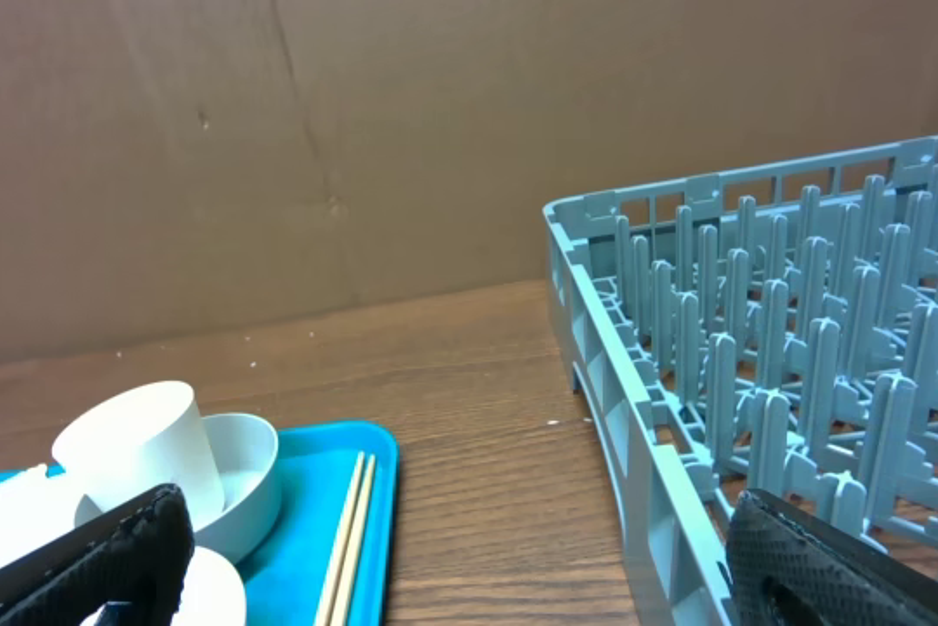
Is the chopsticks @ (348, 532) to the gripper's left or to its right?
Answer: left
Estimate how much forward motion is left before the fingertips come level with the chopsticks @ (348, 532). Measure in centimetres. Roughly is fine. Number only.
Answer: 18
